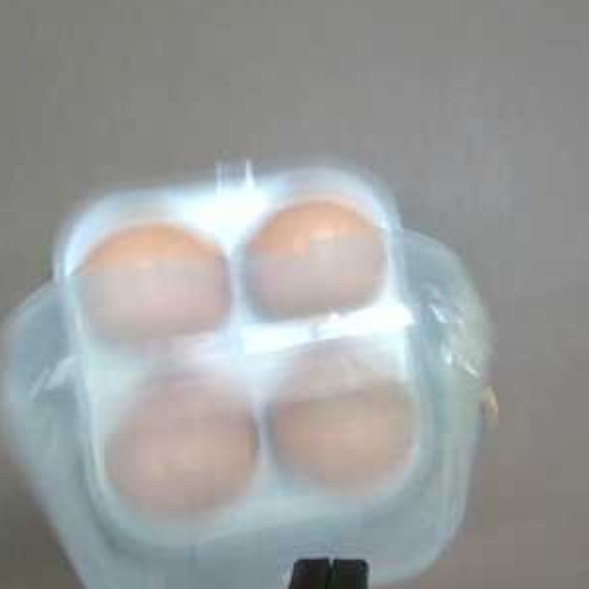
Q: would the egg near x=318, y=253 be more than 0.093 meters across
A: No.
